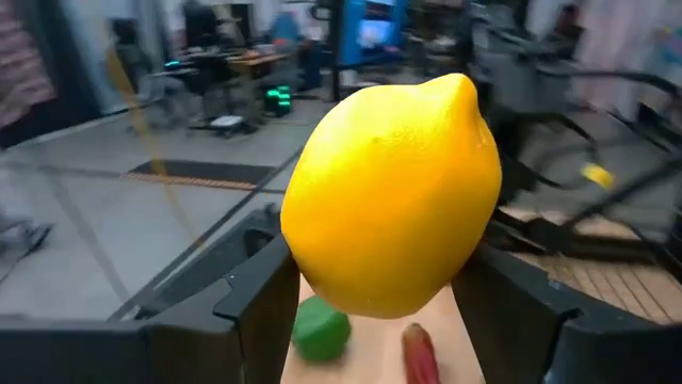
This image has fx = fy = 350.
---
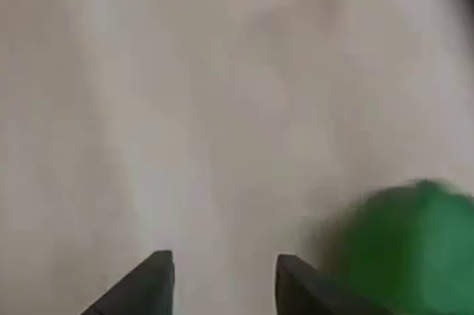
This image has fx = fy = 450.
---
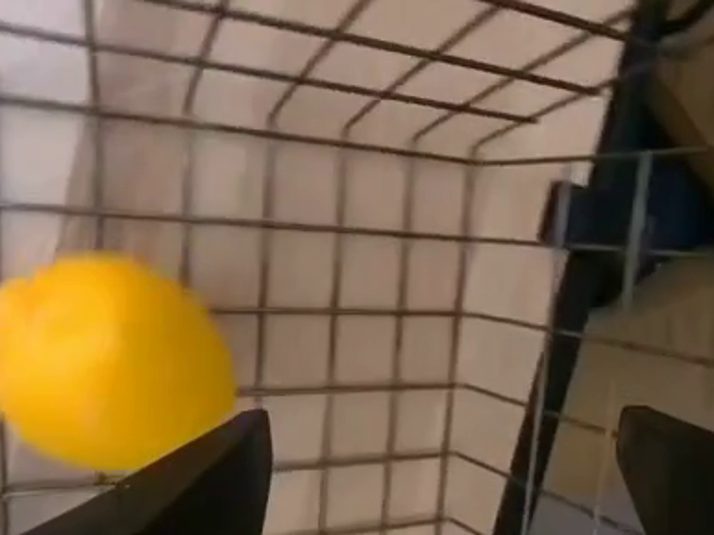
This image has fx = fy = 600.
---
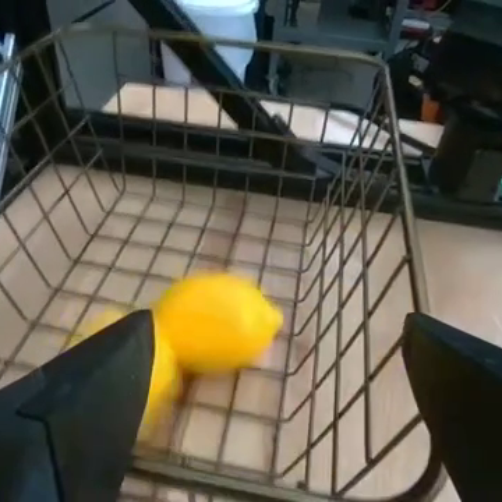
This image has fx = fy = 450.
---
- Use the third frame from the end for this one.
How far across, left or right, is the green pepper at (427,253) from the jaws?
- The sideways correction needed to align the end effector with the green pepper at (427,253) is 10.1 centimetres to the right.
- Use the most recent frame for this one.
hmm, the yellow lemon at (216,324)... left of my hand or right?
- The yellow lemon at (216,324) is positioned to the gripper's left.
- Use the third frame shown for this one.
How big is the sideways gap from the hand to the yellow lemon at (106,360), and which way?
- In the left-right direction, the yellow lemon at (106,360) is displaced from the claw by 7.6 centimetres to the left.
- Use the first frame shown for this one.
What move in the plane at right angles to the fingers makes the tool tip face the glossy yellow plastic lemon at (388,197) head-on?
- To point right at the glossy yellow plastic lemon at (388,197), I need to shift 0.0 centimetres to the right and 2.8 centimetres up.
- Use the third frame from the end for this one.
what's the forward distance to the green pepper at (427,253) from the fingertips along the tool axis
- Depth-wise, along the approach, the green pepper at (427,253) lies in front of the fingers by 8.9 centimetres.
